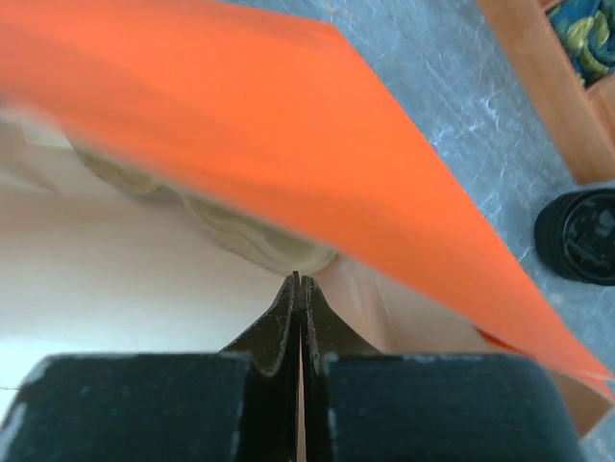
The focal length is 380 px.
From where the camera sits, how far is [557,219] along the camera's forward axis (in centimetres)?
34.8

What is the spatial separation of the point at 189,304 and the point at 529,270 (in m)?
0.33

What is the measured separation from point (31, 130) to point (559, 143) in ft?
1.56

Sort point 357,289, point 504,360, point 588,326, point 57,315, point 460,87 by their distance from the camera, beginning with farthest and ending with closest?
point 588,326 > point 460,87 > point 357,289 > point 57,315 > point 504,360

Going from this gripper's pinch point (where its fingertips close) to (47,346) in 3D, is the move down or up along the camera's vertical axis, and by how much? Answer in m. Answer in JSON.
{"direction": "down", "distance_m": 0.061}

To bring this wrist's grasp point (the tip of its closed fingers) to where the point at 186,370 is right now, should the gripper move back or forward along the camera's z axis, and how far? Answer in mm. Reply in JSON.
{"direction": "back", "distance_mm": 116}

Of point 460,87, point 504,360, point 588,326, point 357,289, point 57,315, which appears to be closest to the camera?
point 504,360

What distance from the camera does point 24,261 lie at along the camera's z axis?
0.864 ft

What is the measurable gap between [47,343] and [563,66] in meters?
0.48

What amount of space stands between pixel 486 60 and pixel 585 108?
0.331 ft

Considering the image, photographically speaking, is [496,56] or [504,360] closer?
[504,360]

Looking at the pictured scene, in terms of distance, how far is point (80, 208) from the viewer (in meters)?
0.28

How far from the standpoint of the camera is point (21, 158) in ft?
0.87

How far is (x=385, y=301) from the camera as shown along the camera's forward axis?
33.3 centimetres

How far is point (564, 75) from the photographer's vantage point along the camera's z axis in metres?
0.34

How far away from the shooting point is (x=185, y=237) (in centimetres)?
29.4

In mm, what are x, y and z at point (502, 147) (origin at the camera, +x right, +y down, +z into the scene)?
(197, -84, 374)

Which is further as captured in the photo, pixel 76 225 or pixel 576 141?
pixel 576 141

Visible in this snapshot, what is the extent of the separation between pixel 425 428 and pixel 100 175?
0.995ft

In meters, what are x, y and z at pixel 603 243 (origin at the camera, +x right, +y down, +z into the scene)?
(0.282, 0.011, 0.352)

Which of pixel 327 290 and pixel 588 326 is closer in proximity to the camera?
pixel 327 290

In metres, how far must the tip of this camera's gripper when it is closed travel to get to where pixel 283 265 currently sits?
0.16

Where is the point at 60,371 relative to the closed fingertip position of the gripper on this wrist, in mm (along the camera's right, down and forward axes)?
(-20, -8, -115)

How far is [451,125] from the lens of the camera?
0.36 meters

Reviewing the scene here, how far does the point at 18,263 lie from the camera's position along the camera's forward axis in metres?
0.26

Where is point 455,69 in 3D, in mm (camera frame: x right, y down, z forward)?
(145, -157, 363)

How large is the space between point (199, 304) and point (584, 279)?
13.48 inches
